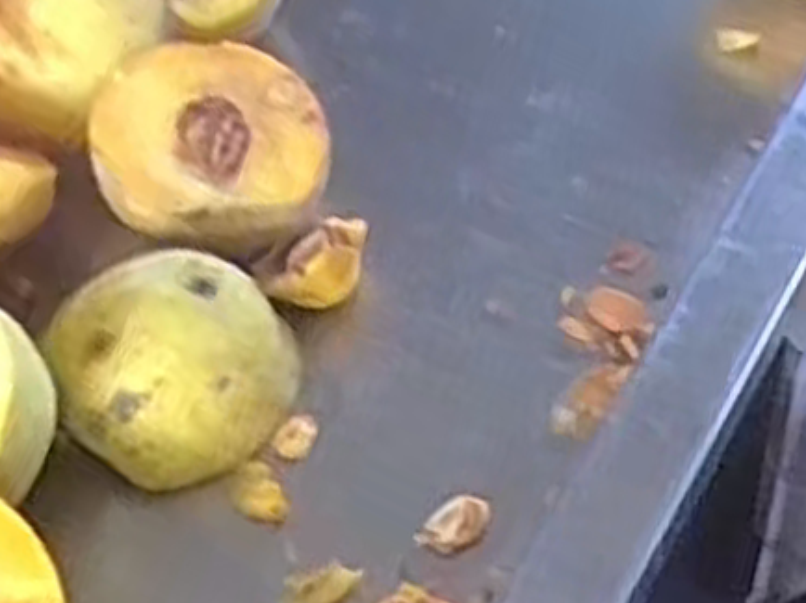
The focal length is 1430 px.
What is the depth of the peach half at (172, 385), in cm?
39.6
